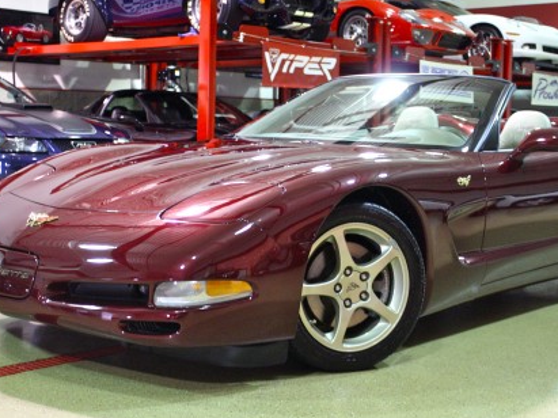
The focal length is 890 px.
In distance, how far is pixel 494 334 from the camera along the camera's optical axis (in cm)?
345

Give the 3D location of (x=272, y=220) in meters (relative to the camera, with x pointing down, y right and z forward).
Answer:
(0.03, -0.02, 2.58)

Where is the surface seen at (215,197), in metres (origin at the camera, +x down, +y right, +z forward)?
(-0.03, -0.19, 2.66)

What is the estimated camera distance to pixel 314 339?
2763 mm

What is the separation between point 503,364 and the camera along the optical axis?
9.89ft

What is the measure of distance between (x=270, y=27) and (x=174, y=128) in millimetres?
1351

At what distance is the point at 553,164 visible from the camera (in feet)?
12.1

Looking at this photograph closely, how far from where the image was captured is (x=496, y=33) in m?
11.9

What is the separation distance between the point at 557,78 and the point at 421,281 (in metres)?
10.1

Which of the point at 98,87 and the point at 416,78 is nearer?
the point at 416,78

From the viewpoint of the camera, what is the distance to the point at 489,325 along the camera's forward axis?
361 cm

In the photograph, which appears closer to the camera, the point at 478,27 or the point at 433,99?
the point at 433,99

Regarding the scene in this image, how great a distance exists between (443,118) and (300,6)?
502cm

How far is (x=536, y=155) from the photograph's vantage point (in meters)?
3.63

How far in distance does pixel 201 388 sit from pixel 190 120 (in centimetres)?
662

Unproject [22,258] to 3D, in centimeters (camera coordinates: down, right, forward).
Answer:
(15, -77, 270)

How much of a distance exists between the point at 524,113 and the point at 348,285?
1483 mm

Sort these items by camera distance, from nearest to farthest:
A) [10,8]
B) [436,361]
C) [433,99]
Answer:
[436,361], [433,99], [10,8]

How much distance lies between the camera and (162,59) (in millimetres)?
10959

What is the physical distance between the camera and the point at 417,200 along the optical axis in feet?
9.86

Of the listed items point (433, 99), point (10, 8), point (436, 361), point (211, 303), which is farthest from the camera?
point (10, 8)

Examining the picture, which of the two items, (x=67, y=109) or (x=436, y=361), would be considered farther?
(x=67, y=109)

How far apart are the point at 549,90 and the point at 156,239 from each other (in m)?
10.6
